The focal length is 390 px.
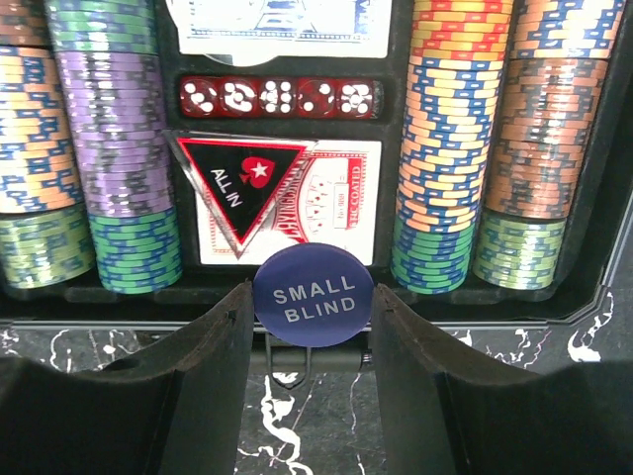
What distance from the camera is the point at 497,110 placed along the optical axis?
7.11 inches

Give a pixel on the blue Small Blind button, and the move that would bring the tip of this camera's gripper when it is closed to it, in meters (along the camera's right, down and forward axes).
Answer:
(314, 308), offset (0.000, 0.006, 0.001)

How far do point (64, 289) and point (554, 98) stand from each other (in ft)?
0.80

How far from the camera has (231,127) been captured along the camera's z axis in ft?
0.61

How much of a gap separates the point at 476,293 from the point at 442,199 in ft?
0.19

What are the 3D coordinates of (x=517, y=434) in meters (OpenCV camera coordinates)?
(0.024, 0.023, 0.046)

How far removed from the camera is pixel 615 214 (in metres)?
0.18

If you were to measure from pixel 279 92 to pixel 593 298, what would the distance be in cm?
18.6

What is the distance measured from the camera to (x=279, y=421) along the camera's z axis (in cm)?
28.3

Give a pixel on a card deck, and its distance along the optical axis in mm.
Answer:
[331, 203], 195 mm

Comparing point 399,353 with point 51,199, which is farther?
point 51,199

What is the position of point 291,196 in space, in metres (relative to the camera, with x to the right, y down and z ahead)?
(-0.013, -0.022, 0.193)

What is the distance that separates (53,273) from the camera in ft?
0.60

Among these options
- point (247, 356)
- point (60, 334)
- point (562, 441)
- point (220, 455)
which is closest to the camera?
point (562, 441)

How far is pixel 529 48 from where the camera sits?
16.2 centimetres

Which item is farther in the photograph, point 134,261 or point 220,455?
point 134,261

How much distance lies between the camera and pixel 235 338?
106 mm

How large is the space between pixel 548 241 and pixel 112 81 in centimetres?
20.5

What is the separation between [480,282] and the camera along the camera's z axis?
0.20 metres
